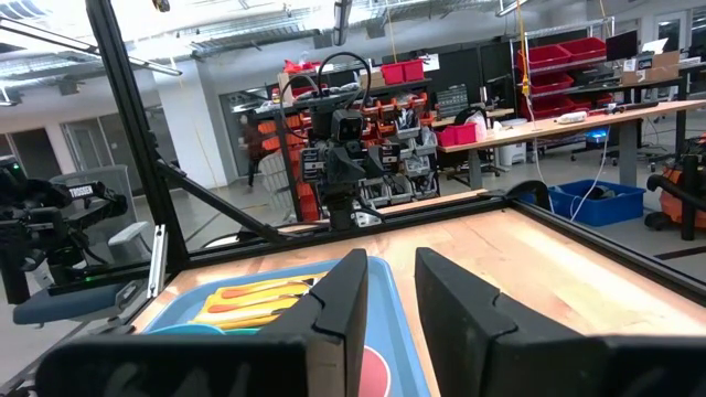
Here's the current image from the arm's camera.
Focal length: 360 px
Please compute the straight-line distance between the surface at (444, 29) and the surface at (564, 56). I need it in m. 1.58
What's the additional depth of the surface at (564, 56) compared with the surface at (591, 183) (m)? 0.90
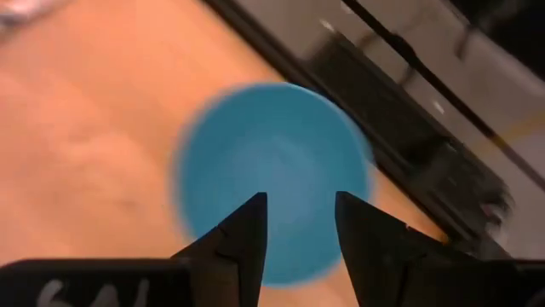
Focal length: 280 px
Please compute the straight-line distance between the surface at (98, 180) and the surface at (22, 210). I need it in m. 0.06
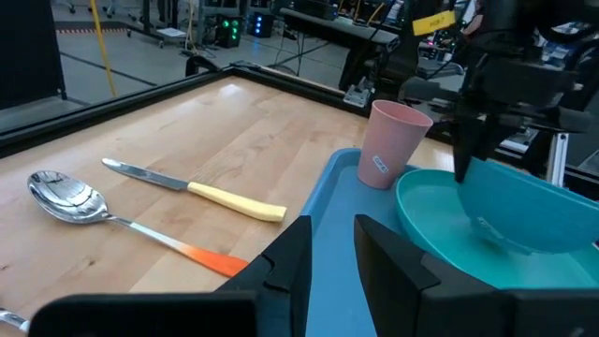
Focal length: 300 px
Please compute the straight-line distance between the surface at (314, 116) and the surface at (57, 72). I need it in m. 2.49
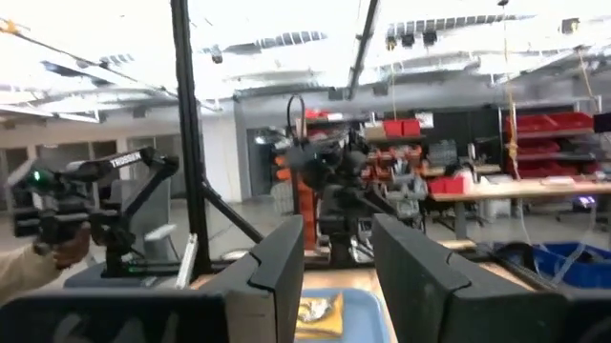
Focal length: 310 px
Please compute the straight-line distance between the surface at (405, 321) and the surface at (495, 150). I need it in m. 4.11
